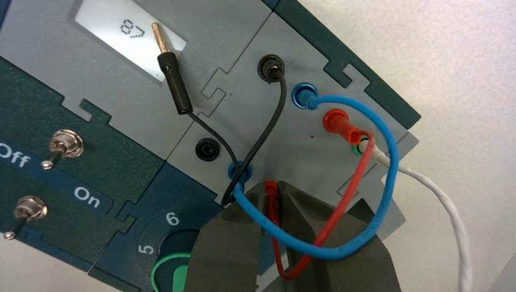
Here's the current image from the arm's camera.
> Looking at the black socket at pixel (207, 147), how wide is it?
0.013 metres.
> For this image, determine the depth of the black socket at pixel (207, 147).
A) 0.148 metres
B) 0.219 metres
A) 0.148 metres
